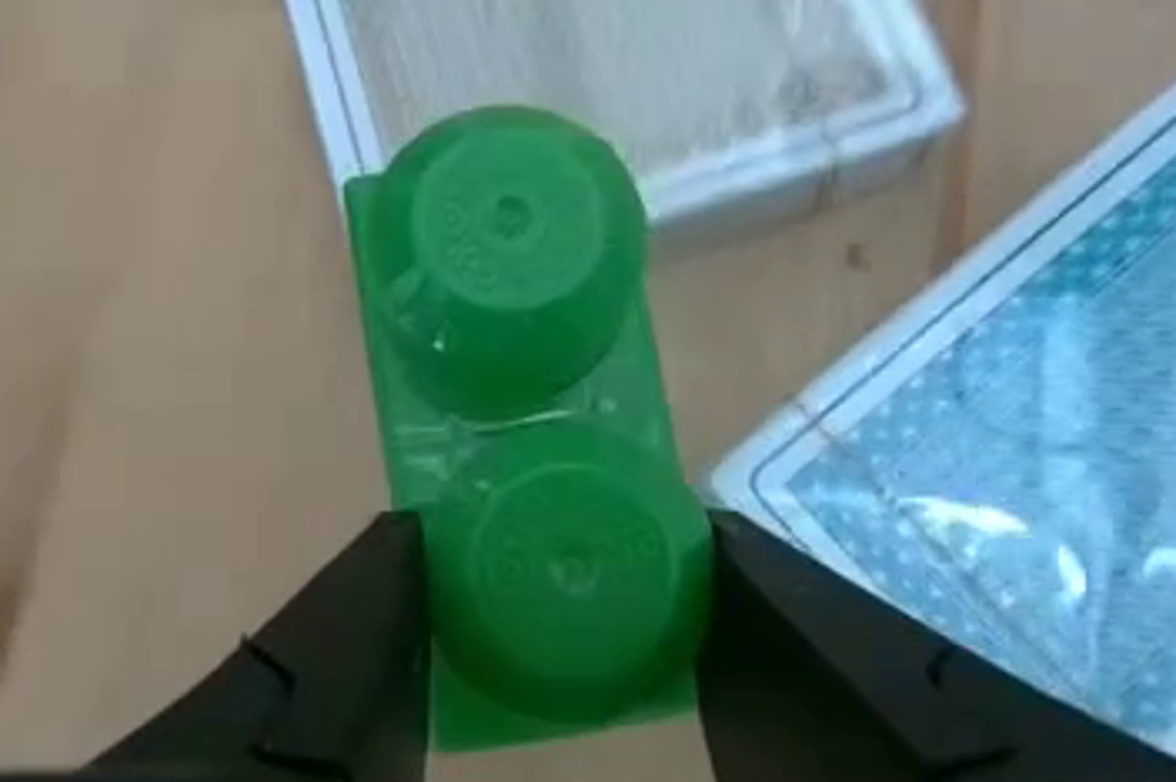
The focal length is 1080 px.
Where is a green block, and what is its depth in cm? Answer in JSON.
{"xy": [499, 215], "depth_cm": 10.0}
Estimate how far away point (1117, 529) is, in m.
0.132
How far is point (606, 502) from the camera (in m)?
0.092
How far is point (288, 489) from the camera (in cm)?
17.2
